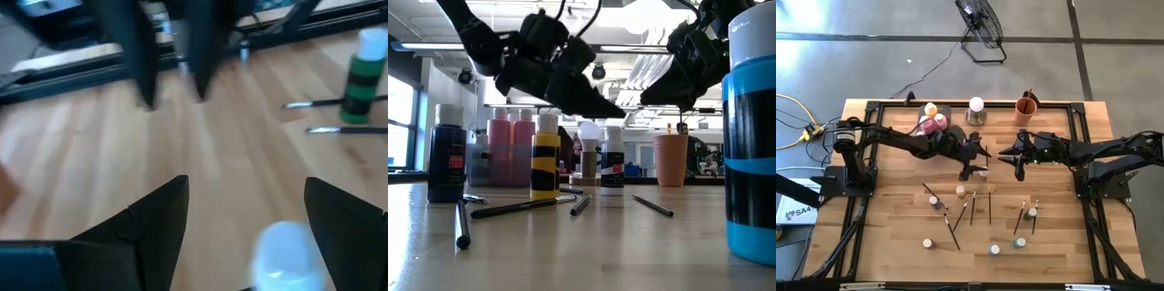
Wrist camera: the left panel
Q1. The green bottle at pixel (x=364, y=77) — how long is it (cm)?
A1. roughly 10.2 cm

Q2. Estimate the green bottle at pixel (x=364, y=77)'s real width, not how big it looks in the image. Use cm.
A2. roughly 3.1 cm

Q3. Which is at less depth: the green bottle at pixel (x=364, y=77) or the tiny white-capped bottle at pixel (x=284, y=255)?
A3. the tiny white-capped bottle

